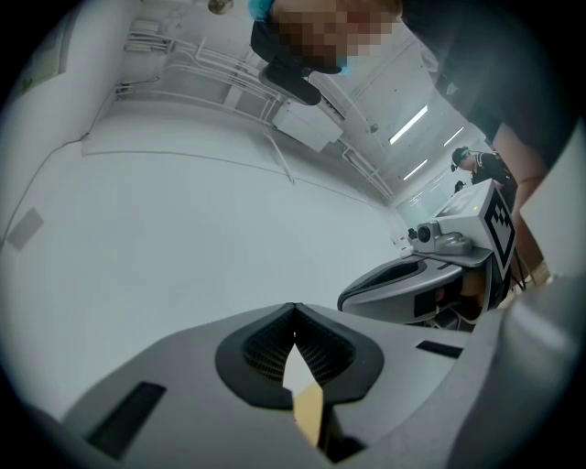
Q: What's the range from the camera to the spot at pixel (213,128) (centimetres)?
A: The camera is 103.4 cm from the spot at pixel (213,128).
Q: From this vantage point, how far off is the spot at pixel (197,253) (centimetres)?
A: I'd say 49.1 cm.
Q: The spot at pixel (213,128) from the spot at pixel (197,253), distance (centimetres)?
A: Best guess: 129.3 cm.
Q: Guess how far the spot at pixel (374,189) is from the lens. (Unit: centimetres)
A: 467.3 cm or so.
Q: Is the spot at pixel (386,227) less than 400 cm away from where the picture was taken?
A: yes
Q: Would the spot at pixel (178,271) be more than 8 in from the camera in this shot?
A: yes
